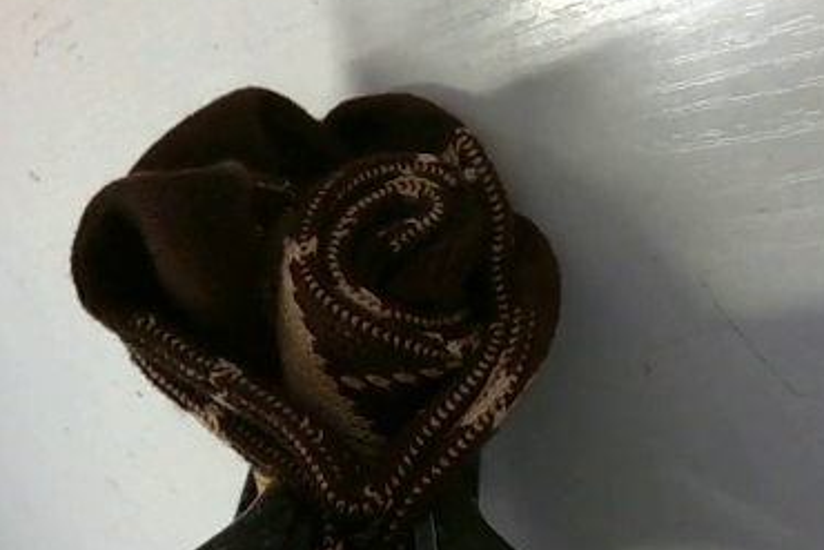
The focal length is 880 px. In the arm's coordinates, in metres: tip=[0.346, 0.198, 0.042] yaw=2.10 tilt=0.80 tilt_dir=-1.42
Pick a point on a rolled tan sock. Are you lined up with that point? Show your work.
Rolled tan sock: pixel (346, 315)
Going straight down, the gripper lands at: (495, 382)
Gap right in the picture ≈ 0.011 m (measured in the arm's xy plane; from this camera angle, the point appears left of the landing spot)
Gap up in the picture ≈ 0.040 m
Picture right, in the arm's axes = (cos(yaw), sin(yaw)) = (cos(2.10), sin(2.10)) = (-0.505, 0.863)
Picture up, in the arm's axes = (-sin(yaw), cos(yaw)) = (-0.863, -0.505)
Move = gap right × picture right + gap up × picture up = 0.011 × (-0.505, 0.863) + 0.040 × (-0.863, -0.505) = (-0.040, -0.011) m
Target = tip + move = (0.346, 0.198) + (-0.040, -0.011) = (0.306, 0.187) m
Length of the move = √((-0.040)² + (-0.011)²) = 0.041 m
Lined up (within 0.02 m)? 0.041 ≥ 0.02, so no
